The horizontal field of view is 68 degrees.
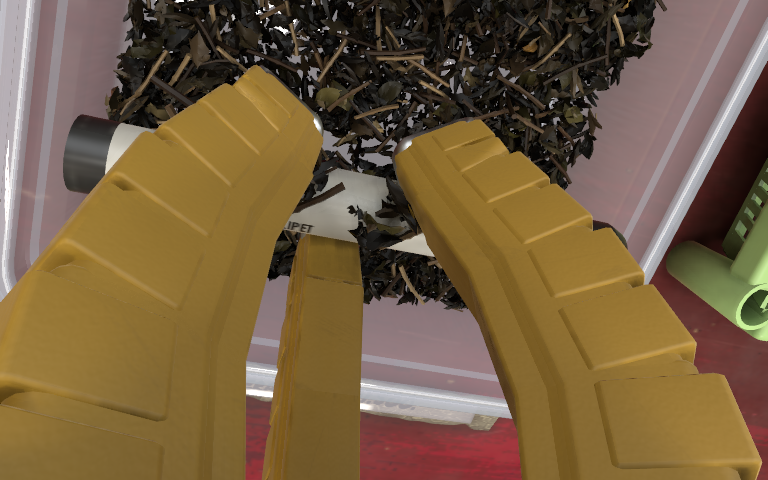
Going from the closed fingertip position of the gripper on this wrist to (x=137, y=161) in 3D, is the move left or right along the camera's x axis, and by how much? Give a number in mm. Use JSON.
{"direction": "left", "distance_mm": 22}

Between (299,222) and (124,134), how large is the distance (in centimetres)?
4.2

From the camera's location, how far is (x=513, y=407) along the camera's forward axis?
0.258 ft

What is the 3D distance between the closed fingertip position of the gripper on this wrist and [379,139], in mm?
101

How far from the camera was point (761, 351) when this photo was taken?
1.108 ft

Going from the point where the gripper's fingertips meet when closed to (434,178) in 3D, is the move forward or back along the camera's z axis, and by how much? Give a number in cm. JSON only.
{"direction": "back", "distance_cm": 2.0}

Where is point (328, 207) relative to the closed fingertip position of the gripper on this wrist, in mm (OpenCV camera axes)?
(-4, 6, -6)

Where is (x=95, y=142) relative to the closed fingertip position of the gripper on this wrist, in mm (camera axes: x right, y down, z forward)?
(-51, -7, -17)

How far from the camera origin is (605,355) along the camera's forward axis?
0.239ft

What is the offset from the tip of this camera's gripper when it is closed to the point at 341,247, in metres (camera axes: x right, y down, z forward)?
(-0.002, 0.015, 0.002)

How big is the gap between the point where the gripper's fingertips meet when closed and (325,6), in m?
0.098

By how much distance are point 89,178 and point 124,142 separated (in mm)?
11

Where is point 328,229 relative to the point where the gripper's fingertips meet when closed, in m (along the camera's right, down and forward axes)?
(-0.004, 0.011, -0.003)

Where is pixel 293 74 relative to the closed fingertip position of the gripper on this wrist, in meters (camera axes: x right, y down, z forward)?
(-0.026, -0.050, 0.083)

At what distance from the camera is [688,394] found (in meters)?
0.066

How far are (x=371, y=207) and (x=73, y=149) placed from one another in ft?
0.209

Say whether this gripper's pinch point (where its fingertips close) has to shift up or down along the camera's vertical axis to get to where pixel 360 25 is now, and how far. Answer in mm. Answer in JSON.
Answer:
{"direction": "up", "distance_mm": 67}

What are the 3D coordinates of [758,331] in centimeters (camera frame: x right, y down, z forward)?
(17.1, 4.2, 25.8)

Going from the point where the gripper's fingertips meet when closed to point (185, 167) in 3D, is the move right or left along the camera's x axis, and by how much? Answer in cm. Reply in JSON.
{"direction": "left", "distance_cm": 1.8}

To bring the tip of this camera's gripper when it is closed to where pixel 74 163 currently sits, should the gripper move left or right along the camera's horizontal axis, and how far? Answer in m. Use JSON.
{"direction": "left", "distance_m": 0.056}
